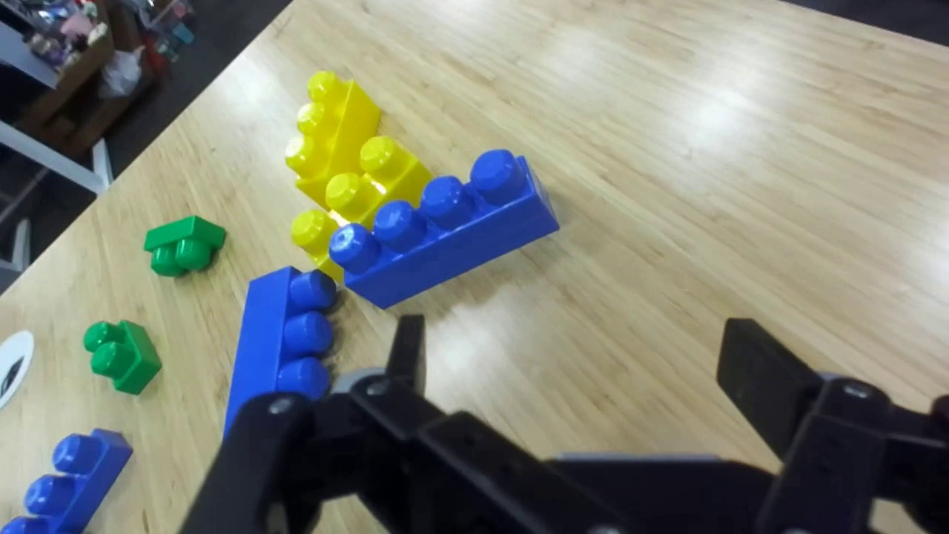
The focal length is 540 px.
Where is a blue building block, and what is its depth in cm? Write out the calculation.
Pixel: (476, 219)
Edges: (345, 273), (539, 182)
Size in pixels = √((539 - 345)² + (273 - 182)²) = 214 px
True size ≈ 12.0 cm
Depth = focal length · true size / size in pixels = 540 · 12.0 / 214 = 30.3 cm
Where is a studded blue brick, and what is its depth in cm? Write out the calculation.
Pixel: (285, 340)
Edges: (237, 346), (318, 359)
Size in pixels = √((318 - 237)² + (359 - 346)²) = 82 px
True size ≈ 5.0 cm
Depth = focal length · true size / size in pixels = 540 · 5.0 / 82 = 32.9 cm
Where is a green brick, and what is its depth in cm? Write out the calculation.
Pixel: (127, 362)
Edges: (90, 327), (152, 377)
Size in pixels = √((152 - 90)² + (377 - 327)²) = 80 px
True size ≈ 6.6 cm
Depth = focal length · true size / size in pixels = 540 · 6.6 / 80 = 44.5 cm
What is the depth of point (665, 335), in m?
0.257
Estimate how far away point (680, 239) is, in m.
0.278
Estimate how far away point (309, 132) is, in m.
0.395
